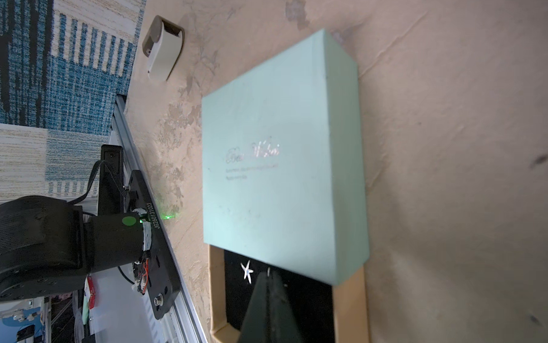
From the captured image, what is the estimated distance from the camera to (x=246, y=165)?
10.4 centimetres

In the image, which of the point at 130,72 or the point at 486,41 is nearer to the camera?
the point at 486,41

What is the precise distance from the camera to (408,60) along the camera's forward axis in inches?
3.62

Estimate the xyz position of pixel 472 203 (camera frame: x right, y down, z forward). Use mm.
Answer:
(74, 11, 79)

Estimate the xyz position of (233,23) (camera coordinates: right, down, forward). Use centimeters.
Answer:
(-3.5, -11.8, 17.2)

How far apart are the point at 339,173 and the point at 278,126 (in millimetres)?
33

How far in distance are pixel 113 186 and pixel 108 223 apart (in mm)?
146

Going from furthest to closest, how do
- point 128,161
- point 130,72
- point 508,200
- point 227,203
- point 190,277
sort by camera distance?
point 130,72, point 128,161, point 190,277, point 227,203, point 508,200

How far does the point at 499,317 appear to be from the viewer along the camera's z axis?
7.5 cm

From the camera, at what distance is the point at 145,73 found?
0.315 meters

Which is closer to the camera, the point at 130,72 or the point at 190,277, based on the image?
the point at 190,277

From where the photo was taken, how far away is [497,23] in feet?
0.247

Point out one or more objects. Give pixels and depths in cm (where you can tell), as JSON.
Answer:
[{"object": "star-shaped earring", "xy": [248, 271]}, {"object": "drawer", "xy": [348, 304]}, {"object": "mint-green jewelry box", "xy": [279, 165], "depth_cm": 9.0}]

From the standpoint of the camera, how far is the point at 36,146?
0.402 metres

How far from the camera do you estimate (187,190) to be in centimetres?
22.0

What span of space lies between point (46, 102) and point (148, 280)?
0.388 metres

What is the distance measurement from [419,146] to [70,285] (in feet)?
1.058

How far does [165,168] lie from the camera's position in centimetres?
25.9
